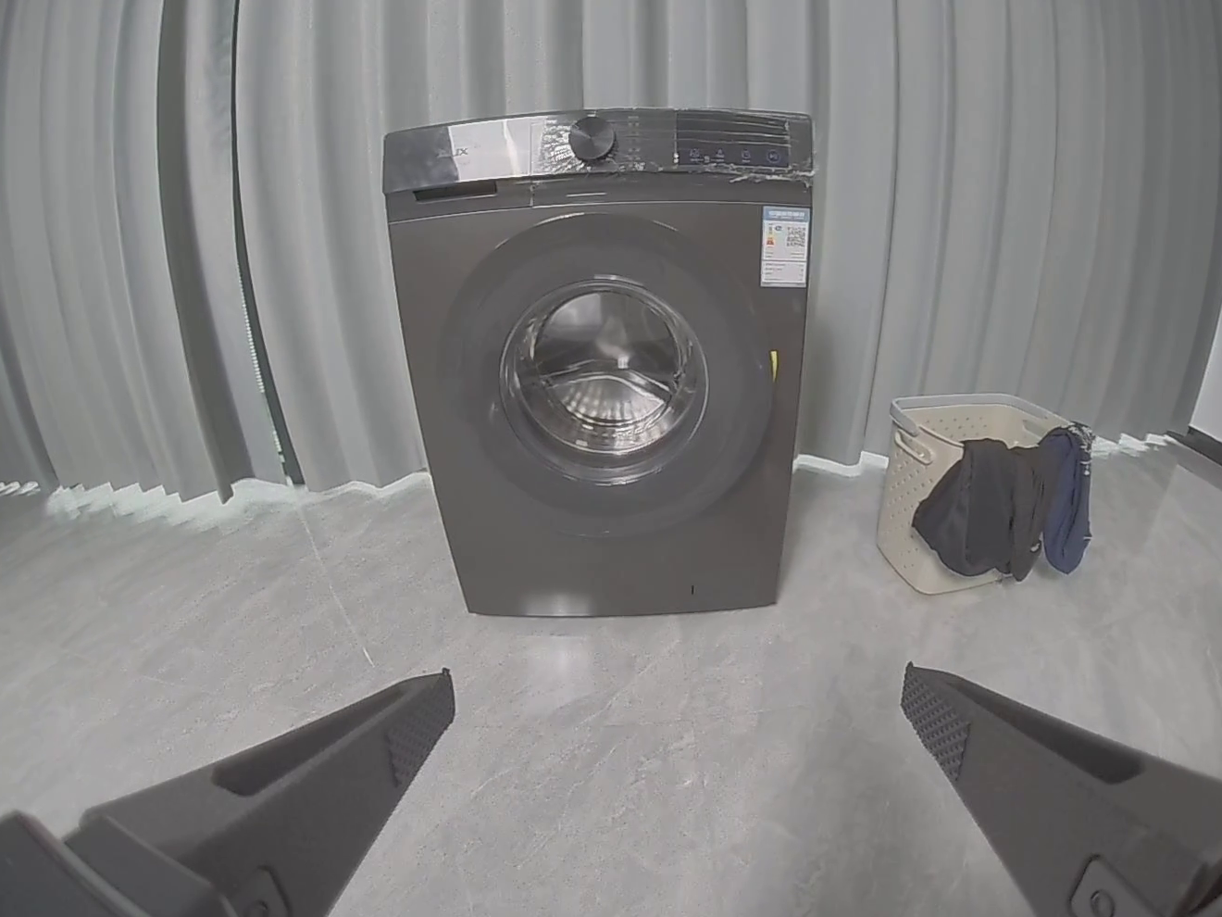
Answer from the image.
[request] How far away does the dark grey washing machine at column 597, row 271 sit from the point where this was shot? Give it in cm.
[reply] 60.6 cm
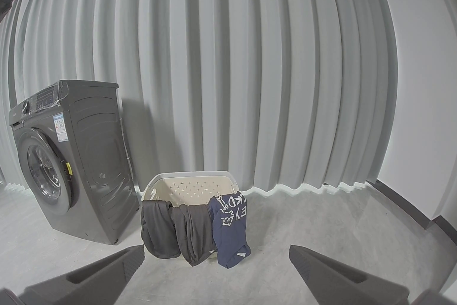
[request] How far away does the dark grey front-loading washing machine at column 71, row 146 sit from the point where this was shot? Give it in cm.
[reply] 47.7 cm
